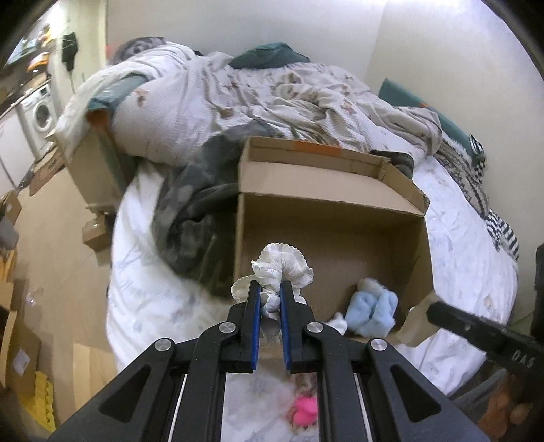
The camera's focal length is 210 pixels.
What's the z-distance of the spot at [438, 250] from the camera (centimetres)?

41.1 cm

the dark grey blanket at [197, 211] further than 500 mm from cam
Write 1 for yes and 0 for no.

0

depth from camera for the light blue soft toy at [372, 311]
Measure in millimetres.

270 mm

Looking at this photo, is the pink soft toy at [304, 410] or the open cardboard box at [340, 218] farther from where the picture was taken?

The open cardboard box

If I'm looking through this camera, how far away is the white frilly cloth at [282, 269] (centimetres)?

13.0 cm

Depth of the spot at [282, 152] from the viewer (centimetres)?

38.8 cm

